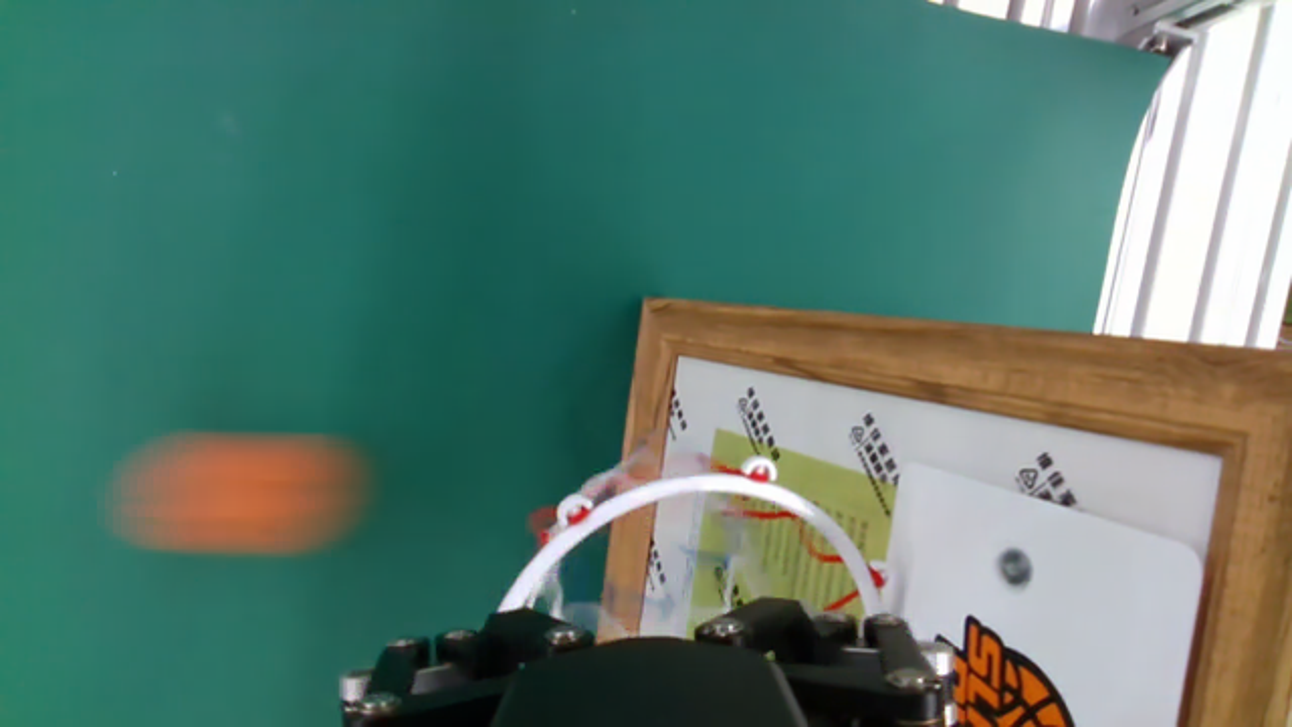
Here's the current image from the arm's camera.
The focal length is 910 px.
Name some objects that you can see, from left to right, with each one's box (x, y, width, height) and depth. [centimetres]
- orange object: [113, 432, 250, 123], 49.1 cm
- clear plastic bag: [527, 442, 351, 196], 42.2 cm
- yellow-green paper: [686, 430, 208, 202], 39.3 cm
- white plastic card: [884, 462, 319, 265], 27.2 cm
- orange object: [953, 616, 121, 111], 29.9 cm

